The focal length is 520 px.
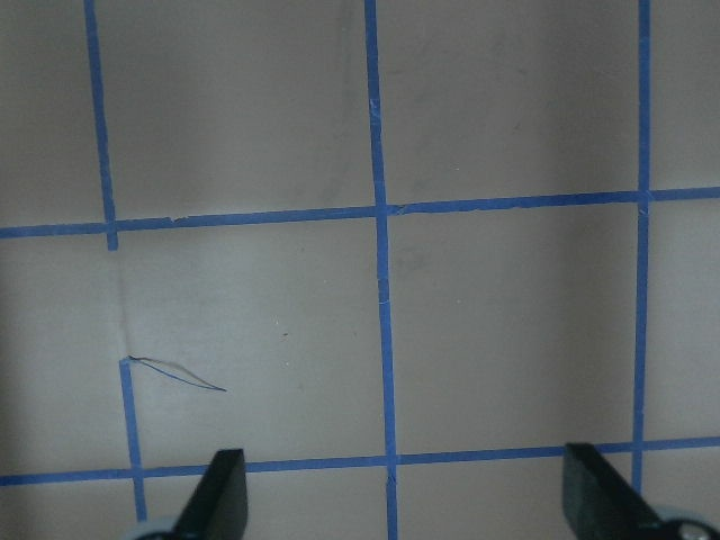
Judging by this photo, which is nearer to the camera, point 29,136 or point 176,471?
point 29,136

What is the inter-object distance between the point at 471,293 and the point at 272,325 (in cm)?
18.9

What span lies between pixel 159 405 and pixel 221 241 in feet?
0.559

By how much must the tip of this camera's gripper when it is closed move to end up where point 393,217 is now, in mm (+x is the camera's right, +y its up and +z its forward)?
(13, 105, 316)

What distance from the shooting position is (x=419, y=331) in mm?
489

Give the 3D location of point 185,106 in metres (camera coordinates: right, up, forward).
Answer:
(-0.161, 0.142, 0.461)

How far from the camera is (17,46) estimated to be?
1.489 feet

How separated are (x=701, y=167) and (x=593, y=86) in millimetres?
125

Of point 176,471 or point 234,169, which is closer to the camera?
point 234,169

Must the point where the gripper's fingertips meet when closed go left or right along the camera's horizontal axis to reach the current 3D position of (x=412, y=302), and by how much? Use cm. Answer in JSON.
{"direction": "right", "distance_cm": 3.2}

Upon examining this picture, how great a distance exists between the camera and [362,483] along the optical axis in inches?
20.02

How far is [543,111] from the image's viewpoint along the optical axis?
0.463 metres

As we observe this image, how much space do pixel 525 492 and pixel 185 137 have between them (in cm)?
46.6

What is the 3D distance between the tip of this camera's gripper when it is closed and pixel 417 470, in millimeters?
376

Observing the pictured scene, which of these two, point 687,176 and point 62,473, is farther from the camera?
point 62,473

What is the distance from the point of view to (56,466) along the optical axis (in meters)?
0.504

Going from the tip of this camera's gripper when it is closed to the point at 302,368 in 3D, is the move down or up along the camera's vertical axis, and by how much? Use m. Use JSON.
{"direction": "down", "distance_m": 0.037}

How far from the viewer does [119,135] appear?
46.4 cm

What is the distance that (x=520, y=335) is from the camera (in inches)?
19.29

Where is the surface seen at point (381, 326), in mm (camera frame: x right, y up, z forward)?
(14, -57, 488)

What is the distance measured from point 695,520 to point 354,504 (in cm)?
33.8

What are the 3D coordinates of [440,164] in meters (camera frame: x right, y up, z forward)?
(0.066, 0.092, 0.469)

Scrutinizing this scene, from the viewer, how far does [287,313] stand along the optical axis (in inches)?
19.14

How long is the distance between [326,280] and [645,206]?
0.982ft

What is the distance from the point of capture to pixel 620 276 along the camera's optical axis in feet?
1.584
